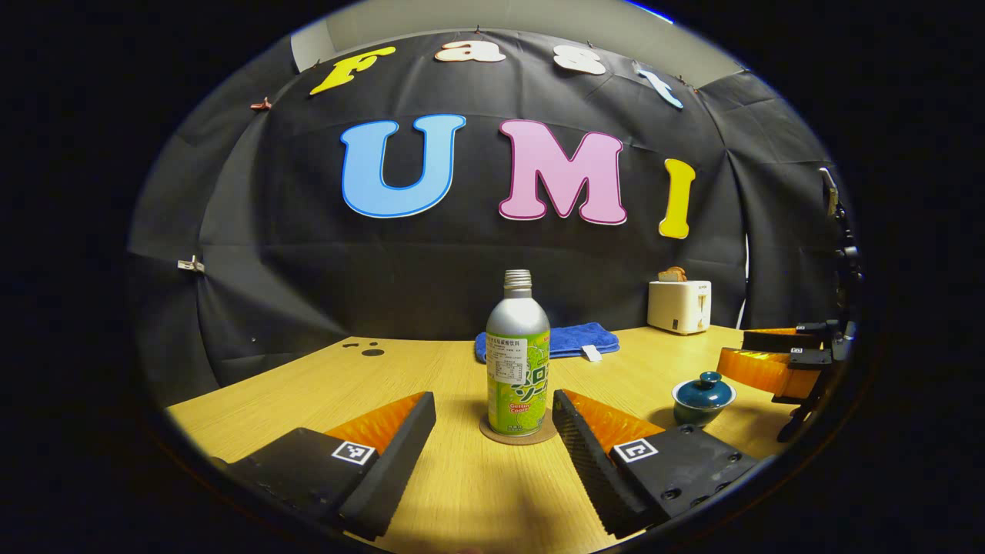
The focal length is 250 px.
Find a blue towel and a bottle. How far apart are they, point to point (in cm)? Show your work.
Blue towel: at (569, 337), depth: about 56.2 cm
Bottle: at (518, 325), depth: about 20.3 cm
Gap in the image plane: about 20.0 cm
Depth gap = 56.2 - 20.3 = 35.9 cm
Distance = sqrt(gap in the image plane^2 + depth gap^2) = sqrt(20.0^2 + 35.9^2) = 41.1 cm
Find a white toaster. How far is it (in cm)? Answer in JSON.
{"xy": [679, 310], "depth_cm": 53.6}
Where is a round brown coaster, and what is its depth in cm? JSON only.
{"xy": [549, 432], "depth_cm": 22.2}
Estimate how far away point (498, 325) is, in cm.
21.0
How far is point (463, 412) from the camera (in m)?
0.281
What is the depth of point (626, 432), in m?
0.083
